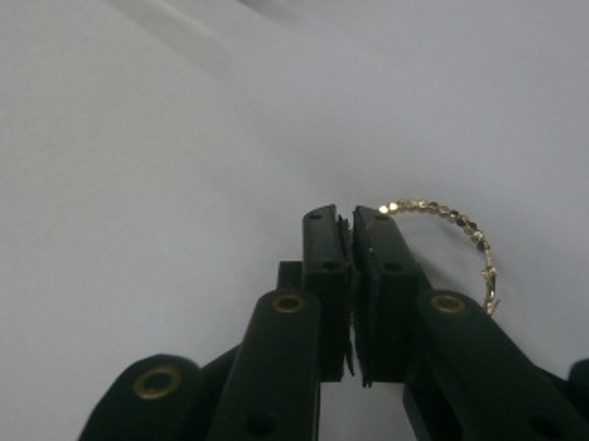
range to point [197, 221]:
5.6 inches
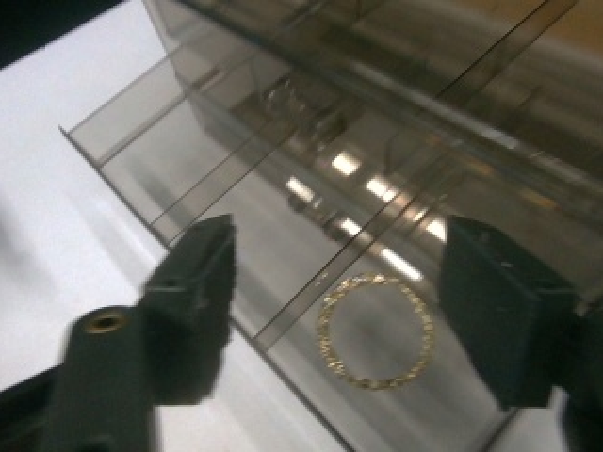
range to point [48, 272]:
9.1 inches
